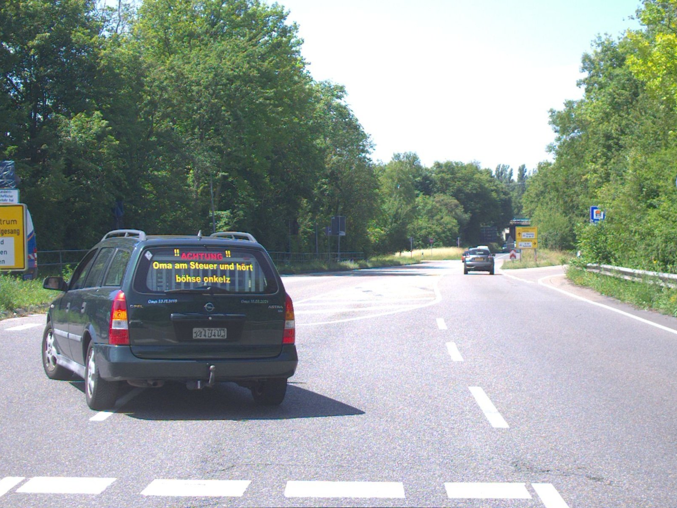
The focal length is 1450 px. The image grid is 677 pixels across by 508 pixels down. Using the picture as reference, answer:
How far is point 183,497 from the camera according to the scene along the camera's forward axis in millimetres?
8283

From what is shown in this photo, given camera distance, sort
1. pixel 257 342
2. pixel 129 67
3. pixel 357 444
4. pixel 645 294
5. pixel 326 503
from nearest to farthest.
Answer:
pixel 326 503 → pixel 357 444 → pixel 257 342 → pixel 645 294 → pixel 129 67

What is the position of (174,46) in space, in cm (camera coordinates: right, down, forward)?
(-859, -1080, 7591)

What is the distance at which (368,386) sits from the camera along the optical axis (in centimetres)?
1414

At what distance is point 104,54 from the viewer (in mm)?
62704

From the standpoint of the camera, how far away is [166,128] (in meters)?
70.6

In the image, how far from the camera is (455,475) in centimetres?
913

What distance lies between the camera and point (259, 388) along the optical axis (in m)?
12.2

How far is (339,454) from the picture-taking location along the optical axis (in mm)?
9866

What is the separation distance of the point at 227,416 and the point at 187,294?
1043 millimetres

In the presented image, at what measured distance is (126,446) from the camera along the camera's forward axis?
10.1 m

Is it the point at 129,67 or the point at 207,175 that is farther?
the point at 207,175

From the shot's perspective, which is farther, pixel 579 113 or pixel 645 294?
pixel 579 113

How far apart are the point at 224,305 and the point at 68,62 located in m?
52.7

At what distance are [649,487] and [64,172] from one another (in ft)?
162

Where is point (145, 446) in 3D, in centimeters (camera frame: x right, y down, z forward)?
(-134, 133, 1009)

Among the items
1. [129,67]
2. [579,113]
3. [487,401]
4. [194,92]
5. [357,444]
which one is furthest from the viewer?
[194,92]

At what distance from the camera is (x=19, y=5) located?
5568 centimetres

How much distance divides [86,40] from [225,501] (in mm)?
55512

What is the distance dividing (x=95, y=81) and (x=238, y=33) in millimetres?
14086

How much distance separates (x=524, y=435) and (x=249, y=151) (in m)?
63.8

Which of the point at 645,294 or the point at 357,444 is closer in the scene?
the point at 357,444

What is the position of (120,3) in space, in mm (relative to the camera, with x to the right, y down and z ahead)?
(-10545, -12013, 70084)
